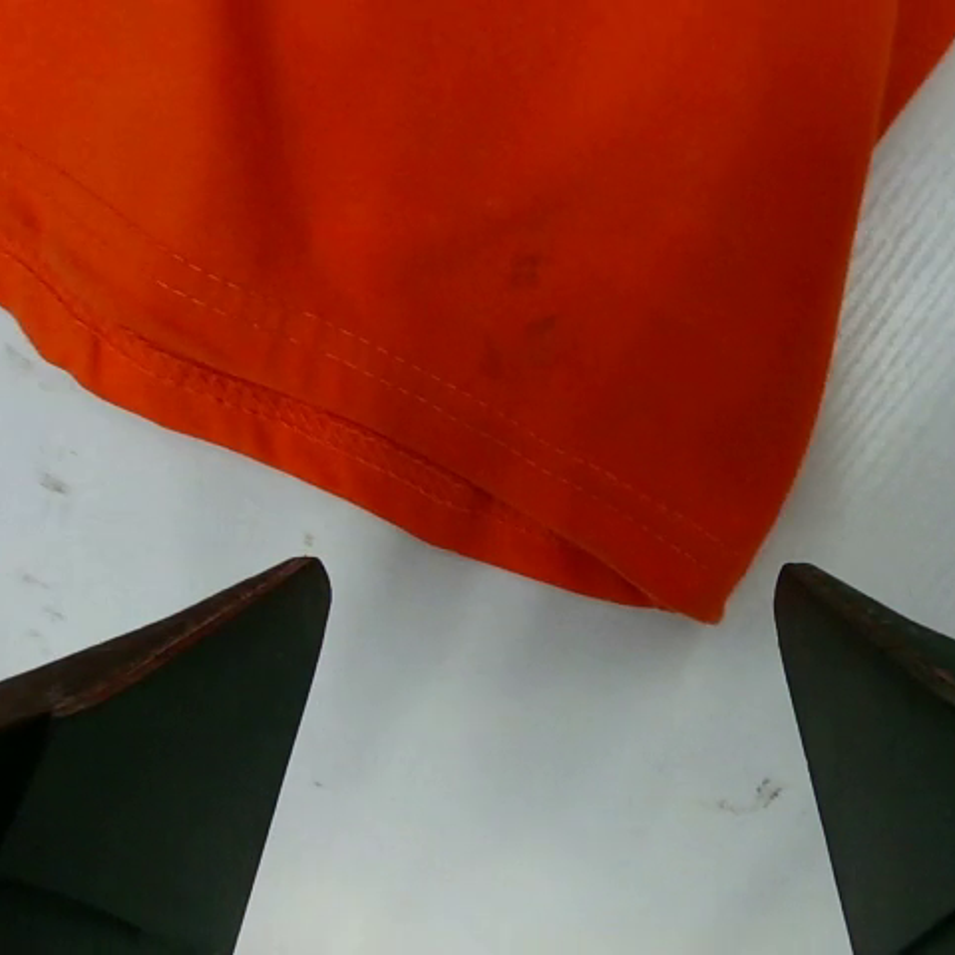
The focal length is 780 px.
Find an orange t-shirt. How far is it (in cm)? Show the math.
Location: (492, 267)
Edges: (12, 310), (836, 310)
Size in the image = 836 - 12 = 824 px
Physical size: about 16.9 cm
Depth = focal length * physical size / size in the image = 780 * 16.9 / 824 = 16.0 cm
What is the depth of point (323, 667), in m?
0.196
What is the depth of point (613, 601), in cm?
17.7
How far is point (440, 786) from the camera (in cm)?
20.8
